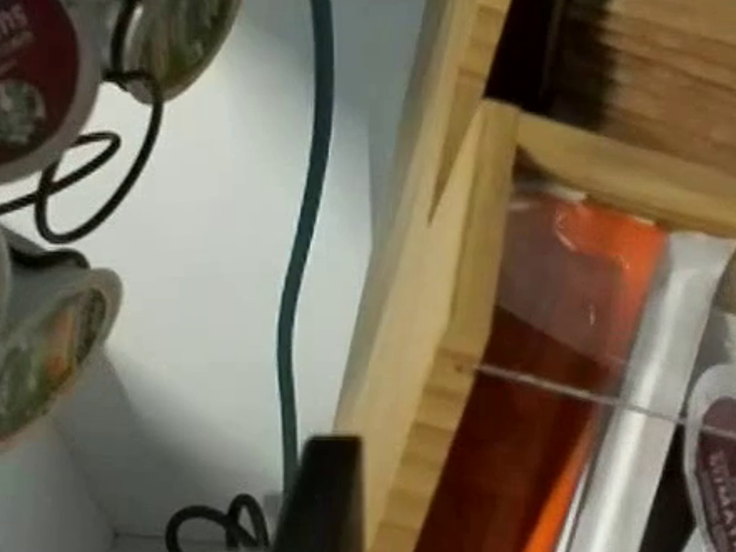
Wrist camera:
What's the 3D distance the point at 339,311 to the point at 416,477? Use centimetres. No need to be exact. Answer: 51 centimetres
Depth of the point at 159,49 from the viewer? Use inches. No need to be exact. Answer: 14 inches
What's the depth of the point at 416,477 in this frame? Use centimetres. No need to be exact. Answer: 20 centimetres
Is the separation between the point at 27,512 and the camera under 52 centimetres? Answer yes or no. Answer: no
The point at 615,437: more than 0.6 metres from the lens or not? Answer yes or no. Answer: no
